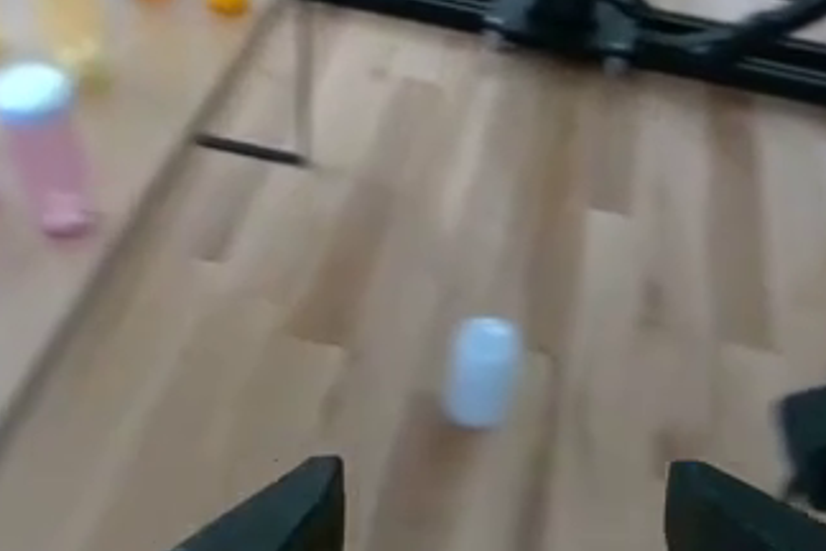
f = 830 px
**If the image is rotated 180 degrees, which side of the pink medicine bottle at (x=29, y=90) does the white bottle at (x=483, y=376) end up on: right or left?**
Left

**Which is nearer the left edge of the frame, the white bottle at (x=483, y=376) or the pink medicine bottle at (x=29, y=90)?**
The pink medicine bottle

**Suppose you list the objects from nearest to farthest relative to the camera. Is the white bottle at (x=483, y=376) listed later than the pink medicine bottle at (x=29, y=90)?**
Yes

**If the gripper always grabs whichever remaining object is closest to the camera, would it grab the white bottle at (x=483, y=376) earlier than the pink medicine bottle at (x=29, y=90)?**
No

